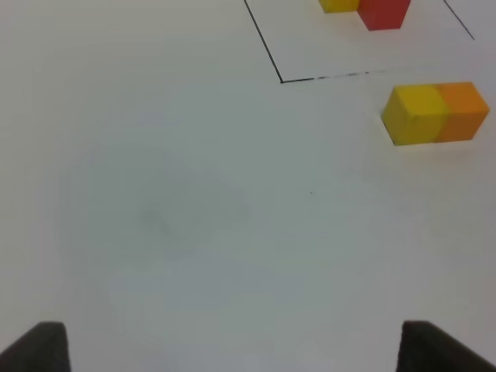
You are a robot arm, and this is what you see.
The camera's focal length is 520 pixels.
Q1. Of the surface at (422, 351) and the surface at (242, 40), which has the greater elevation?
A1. surface at (422, 351)

